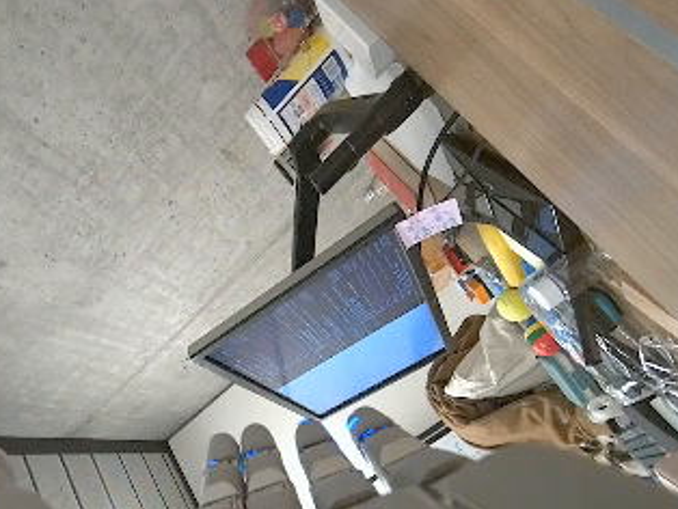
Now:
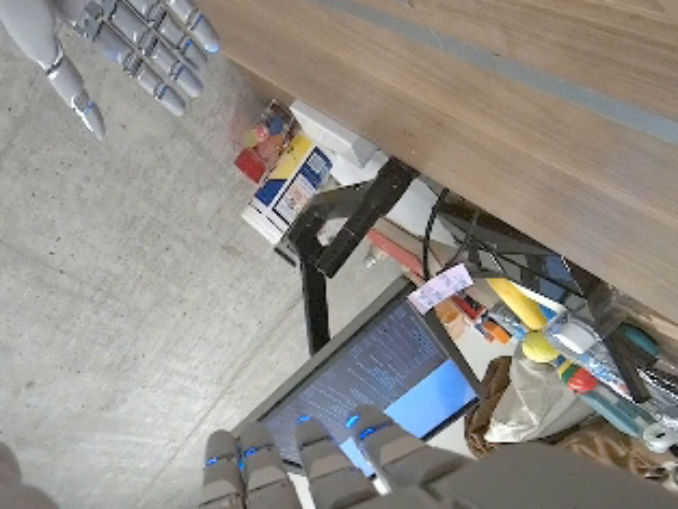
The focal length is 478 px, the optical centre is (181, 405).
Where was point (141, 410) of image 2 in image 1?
[116, 313]
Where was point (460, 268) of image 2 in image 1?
[453, 205]
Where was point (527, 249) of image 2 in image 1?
[523, 194]
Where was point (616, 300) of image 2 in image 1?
[592, 262]
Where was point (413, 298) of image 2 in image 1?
[400, 229]
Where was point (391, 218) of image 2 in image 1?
[394, 142]
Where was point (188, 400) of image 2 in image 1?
[165, 311]
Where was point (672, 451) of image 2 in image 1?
[609, 424]
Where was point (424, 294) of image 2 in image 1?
[412, 226]
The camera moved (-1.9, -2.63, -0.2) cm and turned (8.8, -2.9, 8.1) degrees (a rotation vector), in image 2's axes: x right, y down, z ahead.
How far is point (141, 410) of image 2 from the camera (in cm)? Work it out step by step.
In image 1: (116, 313)
Lens distortion: small, but non-square pixels can throw off triangulation
Depth ≈ 169.9 cm
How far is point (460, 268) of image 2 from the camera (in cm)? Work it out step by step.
In image 1: (453, 205)
Lens distortion: small, but non-square pixels can throw off triangulation
Depth ≈ 64.8 cm
